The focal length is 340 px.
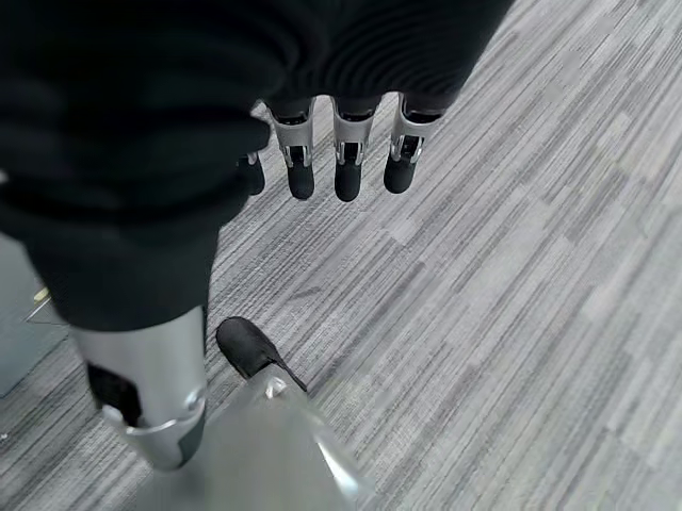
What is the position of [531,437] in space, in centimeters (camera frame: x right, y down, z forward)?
(37.6, 30.1, 60.7)

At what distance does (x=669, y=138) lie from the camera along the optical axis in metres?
0.71

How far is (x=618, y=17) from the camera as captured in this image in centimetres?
75.6

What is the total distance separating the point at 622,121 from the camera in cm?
71.5

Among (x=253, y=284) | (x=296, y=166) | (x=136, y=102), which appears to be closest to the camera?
(x=136, y=102)

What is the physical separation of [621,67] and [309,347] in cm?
92.2

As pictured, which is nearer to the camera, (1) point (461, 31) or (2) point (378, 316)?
(1) point (461, 31)

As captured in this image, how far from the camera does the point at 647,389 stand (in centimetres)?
61.7

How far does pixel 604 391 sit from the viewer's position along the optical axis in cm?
61.2

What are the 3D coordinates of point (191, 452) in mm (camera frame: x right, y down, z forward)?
(-55, 75, 139)

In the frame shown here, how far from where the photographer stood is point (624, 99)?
28.66 inches

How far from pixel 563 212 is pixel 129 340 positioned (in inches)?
31.62

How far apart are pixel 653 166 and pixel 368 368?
74.3 cm

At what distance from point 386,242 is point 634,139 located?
23.69 inches

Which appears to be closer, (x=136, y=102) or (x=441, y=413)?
(x=136, y=102)

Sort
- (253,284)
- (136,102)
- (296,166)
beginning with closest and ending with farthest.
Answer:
(136,102)
(296,166)
(253,284)

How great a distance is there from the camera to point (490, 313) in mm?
612

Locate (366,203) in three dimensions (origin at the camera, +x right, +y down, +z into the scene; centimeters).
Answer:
(7.8, -12.4, 61.8)

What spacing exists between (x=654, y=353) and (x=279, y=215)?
754mm

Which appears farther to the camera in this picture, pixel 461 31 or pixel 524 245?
pixel 524 245

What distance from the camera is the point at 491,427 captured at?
1.974 ft

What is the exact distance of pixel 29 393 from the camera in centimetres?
47.9

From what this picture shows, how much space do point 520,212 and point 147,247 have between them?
2.436ft
